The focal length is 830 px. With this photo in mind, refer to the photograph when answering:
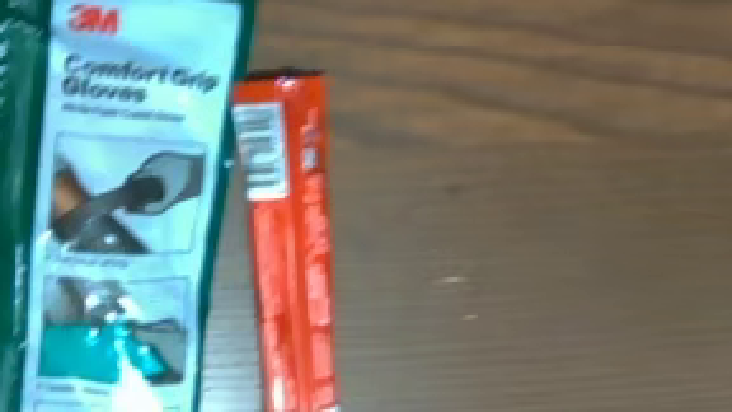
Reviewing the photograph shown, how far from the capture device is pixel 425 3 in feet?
0.96

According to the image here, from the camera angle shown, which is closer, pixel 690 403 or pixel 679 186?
pixel 679 186

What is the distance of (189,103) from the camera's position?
0.888ft

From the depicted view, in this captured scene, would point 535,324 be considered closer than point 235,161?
No

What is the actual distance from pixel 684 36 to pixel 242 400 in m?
0.22

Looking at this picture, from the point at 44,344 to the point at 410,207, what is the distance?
0.14m

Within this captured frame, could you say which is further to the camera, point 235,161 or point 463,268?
point 463,268

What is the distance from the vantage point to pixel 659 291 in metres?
0.35

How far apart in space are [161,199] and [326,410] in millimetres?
103

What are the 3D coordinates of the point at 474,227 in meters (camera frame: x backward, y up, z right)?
(-0.321, -0.008, 0.040)

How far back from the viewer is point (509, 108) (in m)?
0.31

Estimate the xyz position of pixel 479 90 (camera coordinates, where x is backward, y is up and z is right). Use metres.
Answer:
(-0.307, 0.042, 0.040)

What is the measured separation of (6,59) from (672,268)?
0.27m

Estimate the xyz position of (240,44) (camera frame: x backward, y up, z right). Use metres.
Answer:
(-0.273, 0.054, -0.043)

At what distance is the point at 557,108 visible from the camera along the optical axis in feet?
1.04

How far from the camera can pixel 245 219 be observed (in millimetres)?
295

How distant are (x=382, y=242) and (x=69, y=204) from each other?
0.12 meters

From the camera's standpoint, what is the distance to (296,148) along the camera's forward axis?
286 mm

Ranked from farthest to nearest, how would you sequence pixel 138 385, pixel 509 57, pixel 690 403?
pixel 690 403
pixel 509 57
pixel 138 385

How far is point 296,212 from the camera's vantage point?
290 millimetres

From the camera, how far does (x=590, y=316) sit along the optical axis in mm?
346

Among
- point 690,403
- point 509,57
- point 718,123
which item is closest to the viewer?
point 509,57

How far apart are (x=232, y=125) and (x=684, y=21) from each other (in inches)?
6.89
